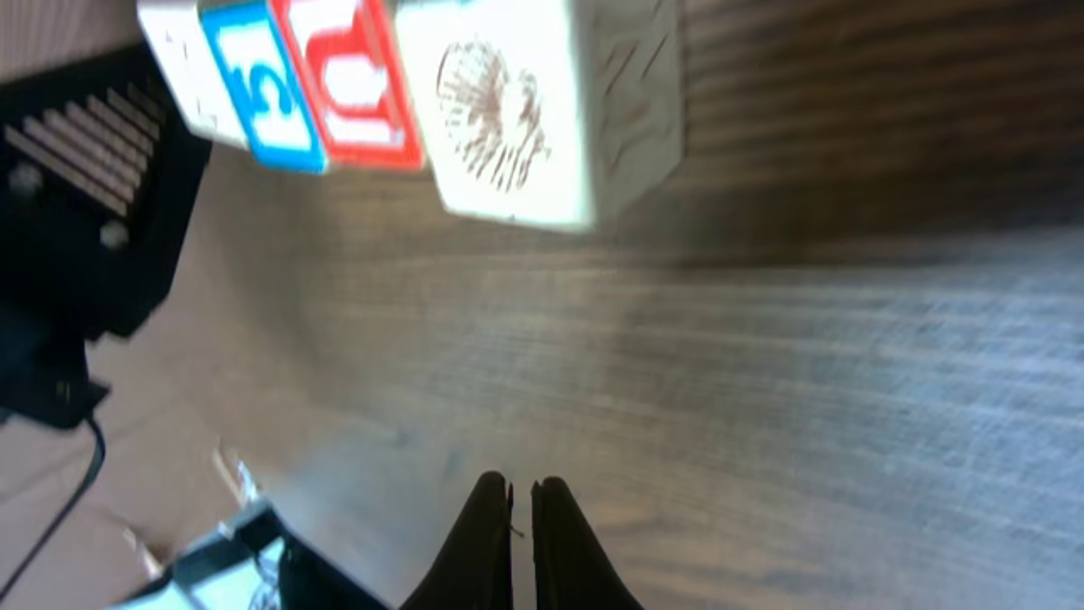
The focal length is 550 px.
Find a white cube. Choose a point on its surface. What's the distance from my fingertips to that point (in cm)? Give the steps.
Where the fingertips would meet: pixel (536, 504), depth ≈ 9.5 cm
White cube: pixel (544, 77), depth ≈ 6.7 cm
Forward = object depth − fingertip depth = 6.7 − 9.5 = -2.8 cm
Right of the fingertips ≈ 0.1 cm
Down from the fingertips ≈ -6.2 cm
Total distance = √(forward² + right² + down²) = √((-2.8)² + 0.1² + (-6.2)²) = 6.8 cm
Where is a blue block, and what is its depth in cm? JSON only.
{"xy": [239, 26], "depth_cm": 10.1}
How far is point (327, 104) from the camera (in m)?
0.096
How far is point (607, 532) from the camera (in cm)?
17.5
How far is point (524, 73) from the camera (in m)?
0.068
